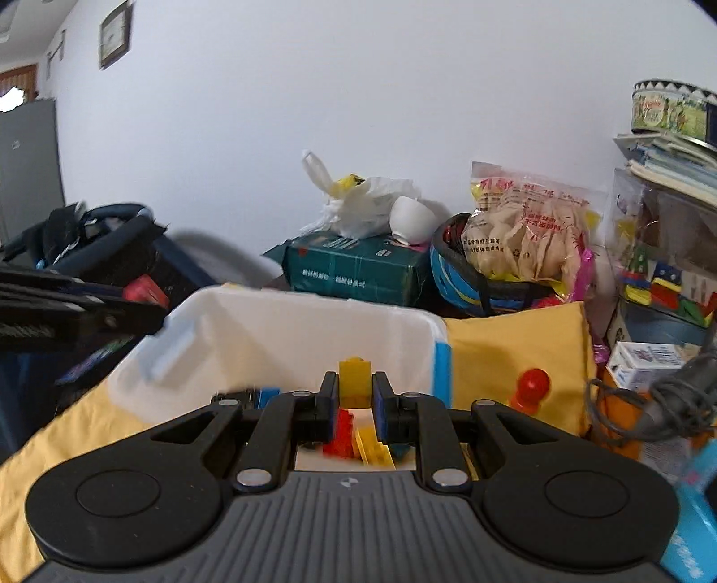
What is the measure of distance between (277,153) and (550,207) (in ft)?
2.017

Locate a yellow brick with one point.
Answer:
(372, 443)

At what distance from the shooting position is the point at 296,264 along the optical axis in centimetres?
62.6

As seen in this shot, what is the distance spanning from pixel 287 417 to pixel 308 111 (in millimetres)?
733

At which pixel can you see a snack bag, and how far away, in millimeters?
(524, 233), 438 millimeters

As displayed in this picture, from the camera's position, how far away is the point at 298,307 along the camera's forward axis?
0.324 meters

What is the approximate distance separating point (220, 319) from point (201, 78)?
31.55 inches

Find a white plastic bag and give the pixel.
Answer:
(358, 202)

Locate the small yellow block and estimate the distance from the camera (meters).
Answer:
(355, 380), 0.132 meters

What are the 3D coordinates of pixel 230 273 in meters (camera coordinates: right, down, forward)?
(-0.404, -0.093, 1.018)

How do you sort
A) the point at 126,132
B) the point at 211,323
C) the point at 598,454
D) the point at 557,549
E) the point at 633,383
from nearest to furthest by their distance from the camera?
1. the point at 557,549
2. the point at 598,454
3. the point at 633,383
4. the point at 211,323
5. the point at 126,132

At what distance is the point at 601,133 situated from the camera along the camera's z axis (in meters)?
0.420

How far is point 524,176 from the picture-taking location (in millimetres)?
527

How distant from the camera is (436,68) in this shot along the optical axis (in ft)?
1.648

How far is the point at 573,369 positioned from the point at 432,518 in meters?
0.377

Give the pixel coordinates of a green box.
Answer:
(358, 269)

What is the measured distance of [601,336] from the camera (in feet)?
1.652

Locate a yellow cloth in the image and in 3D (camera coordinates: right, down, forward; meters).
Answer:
[516, 350], at (0.195, 0.059, 0.371)

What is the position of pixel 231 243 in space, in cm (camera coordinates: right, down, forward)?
(-37.5, -17.7, 95.2)

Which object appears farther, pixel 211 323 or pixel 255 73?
pixel 255 73

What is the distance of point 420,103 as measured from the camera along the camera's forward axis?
55.3 centimetres

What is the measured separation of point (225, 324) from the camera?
351 millimetres

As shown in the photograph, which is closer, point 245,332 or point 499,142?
point 245,332
